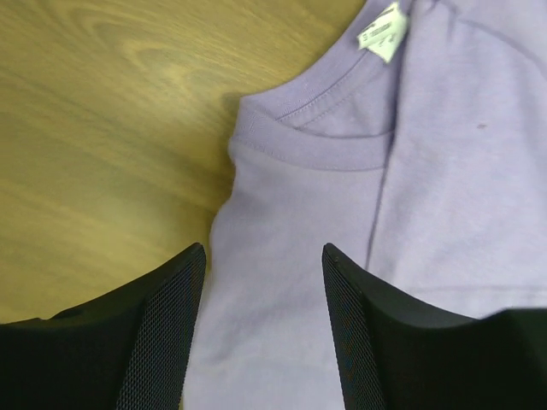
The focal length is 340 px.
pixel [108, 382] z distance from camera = 0.067 metres
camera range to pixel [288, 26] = 0.174 metres
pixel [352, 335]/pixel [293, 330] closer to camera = pixel [352, 335]
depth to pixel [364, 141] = 0.192 metres
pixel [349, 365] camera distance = 0.102 metres
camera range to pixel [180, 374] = 0.115 metres
